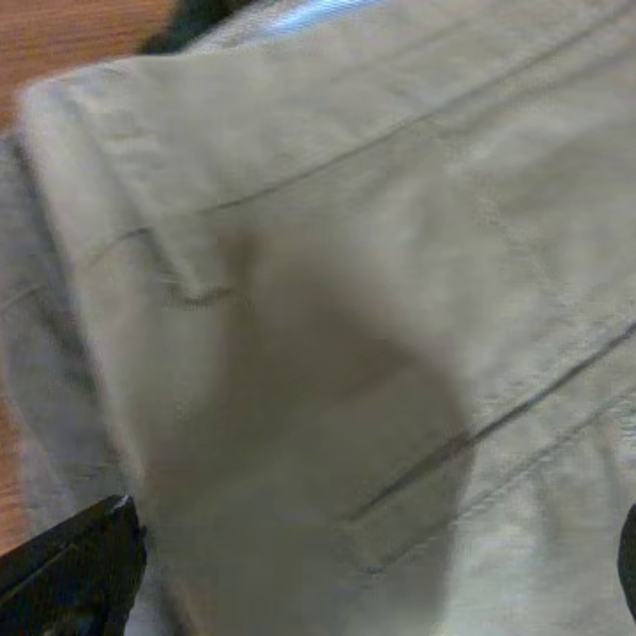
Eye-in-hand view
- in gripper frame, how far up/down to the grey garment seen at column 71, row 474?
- Down 0.031 meters.
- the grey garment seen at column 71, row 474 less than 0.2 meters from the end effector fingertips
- Yes.
